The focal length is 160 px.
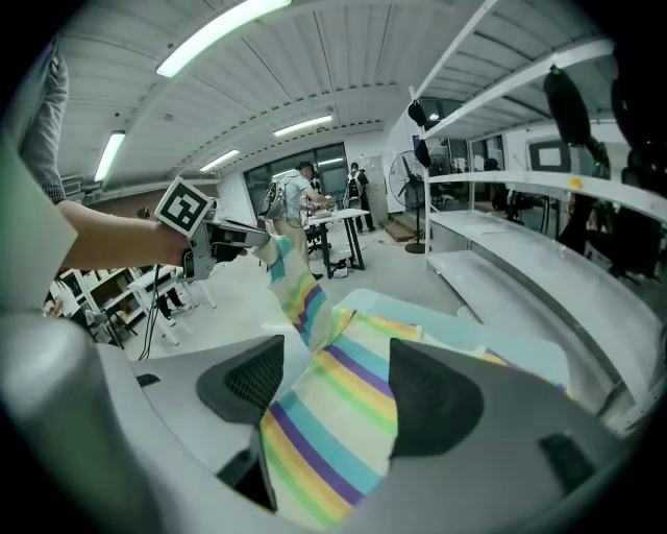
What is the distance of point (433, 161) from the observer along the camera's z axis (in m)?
3.65

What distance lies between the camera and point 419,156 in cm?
121.5

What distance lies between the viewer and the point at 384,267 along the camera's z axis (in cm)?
200.6

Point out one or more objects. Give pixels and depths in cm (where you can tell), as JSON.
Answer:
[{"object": "lifted sleeve", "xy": [297, 287], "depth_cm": 30.6}, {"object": "striped cloth", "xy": [335, 418]}]

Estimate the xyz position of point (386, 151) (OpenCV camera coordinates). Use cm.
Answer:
(138.5, -301.2, 363.7)

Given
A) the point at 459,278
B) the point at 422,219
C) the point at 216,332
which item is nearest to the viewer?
the point at 459,278

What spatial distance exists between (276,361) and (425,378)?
7.8cm

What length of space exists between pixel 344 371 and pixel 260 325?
1.44 meters

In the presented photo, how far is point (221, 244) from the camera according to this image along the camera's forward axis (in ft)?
0.77

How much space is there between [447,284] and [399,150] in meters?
3.99

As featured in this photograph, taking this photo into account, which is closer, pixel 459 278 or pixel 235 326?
pixel 459 278

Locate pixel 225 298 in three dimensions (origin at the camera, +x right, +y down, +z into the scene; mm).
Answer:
(-1628, 532, 2051)

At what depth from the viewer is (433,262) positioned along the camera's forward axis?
1539mm

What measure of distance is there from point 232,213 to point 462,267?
613.7cm

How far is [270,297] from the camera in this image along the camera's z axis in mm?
1873

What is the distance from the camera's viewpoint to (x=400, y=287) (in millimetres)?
1558

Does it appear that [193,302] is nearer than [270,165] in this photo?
Yes

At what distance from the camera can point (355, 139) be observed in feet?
12.21
